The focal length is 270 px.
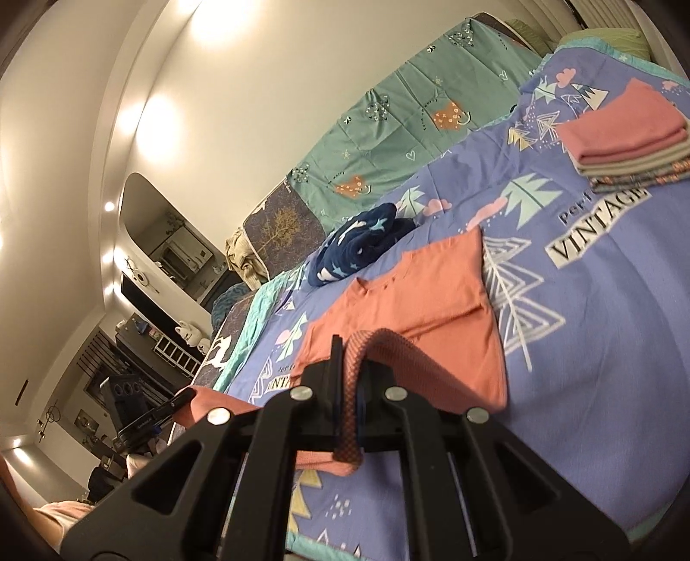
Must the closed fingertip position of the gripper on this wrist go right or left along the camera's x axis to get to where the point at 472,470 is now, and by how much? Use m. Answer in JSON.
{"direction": "right", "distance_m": 0.036}

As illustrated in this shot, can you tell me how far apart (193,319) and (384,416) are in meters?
3.688

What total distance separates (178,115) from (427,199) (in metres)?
1.908

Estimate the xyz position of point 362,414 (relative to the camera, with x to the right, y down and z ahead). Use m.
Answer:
(0.006, 0.047, 0.079)

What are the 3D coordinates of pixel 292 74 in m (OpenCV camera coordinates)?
(-0.302, -1.121, 1.162)

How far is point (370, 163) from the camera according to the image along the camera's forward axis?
46.55 inches

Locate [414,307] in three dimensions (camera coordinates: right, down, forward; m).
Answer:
(0.100, 0.049, 0.378)

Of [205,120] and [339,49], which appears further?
[205,120]

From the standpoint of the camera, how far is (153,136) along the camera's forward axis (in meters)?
1.554

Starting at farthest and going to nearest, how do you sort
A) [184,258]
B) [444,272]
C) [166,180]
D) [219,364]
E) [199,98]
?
[184,258]
[166,180]
[199,98]
[219,364]
[444,272]

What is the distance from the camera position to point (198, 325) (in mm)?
3104

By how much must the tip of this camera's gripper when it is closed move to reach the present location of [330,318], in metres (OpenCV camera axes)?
(-0.032, 0.058, 0.421)

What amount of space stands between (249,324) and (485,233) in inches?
38.49

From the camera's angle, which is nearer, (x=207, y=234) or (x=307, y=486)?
(x=307, y=486)

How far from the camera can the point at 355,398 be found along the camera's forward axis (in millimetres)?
88

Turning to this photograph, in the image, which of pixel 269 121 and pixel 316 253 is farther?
pixel 269 121

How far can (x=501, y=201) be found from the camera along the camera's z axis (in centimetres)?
37.0

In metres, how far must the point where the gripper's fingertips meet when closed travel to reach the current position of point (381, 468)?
0.185

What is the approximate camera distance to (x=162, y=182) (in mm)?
1797

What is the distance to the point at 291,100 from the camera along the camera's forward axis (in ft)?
4.112

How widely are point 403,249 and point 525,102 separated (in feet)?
2.143

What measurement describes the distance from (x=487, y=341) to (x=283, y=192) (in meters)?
1.463

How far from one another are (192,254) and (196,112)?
2977 mm

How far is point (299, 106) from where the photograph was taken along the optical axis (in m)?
1.265

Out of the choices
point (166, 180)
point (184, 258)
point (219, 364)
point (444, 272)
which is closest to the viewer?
point (444, 272)

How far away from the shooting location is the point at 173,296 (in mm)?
2984

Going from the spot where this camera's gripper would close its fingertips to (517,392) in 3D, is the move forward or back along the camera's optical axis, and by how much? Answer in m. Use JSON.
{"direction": "forward", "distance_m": 0.051}
